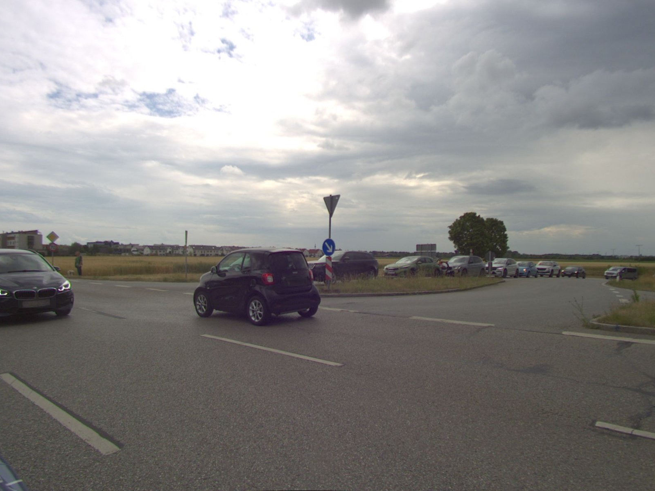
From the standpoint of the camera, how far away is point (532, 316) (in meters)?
8.97

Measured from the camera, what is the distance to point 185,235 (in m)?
22.8

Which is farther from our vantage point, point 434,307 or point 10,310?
point 434,307

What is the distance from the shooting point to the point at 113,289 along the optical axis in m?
16.9

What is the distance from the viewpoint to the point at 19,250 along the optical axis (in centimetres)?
1034

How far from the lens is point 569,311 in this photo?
10.1 metres

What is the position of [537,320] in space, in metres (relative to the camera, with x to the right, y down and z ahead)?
(4.22, 1.47, 8.49)

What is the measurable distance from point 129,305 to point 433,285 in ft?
34.9

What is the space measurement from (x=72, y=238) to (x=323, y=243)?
2405 cm

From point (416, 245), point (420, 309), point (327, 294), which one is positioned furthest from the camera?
point (416, 245)

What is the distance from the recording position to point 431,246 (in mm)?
37374

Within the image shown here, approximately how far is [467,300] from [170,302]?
9.07 meters

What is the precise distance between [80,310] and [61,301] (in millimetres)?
1864

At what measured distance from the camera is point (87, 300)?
12.8m

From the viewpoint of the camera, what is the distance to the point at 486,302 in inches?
486

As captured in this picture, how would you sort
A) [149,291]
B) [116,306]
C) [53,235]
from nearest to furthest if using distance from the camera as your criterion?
[116,306] < [149,291] < [53,235]

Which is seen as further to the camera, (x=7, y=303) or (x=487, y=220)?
(x=487, y=220)

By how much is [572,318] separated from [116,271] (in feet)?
95.3

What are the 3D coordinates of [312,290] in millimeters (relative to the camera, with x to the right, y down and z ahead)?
(-273, 801, 7420)

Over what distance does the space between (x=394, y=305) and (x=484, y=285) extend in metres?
10.9

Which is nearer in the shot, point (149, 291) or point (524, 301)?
point (524, 301)

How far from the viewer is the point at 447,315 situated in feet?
30.0

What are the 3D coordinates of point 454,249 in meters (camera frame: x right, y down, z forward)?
(18.55, 0.58, 61.16)
